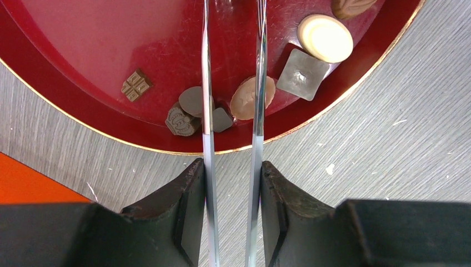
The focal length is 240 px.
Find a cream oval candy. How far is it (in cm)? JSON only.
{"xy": [324, 36], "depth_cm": 15.0}
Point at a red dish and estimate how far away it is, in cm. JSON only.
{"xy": [75, 44], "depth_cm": 18.3}
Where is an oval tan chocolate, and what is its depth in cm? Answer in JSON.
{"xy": [242, 100], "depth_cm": 16.8}
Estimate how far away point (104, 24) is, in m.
0.174
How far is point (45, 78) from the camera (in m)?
0.183
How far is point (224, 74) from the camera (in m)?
0.180
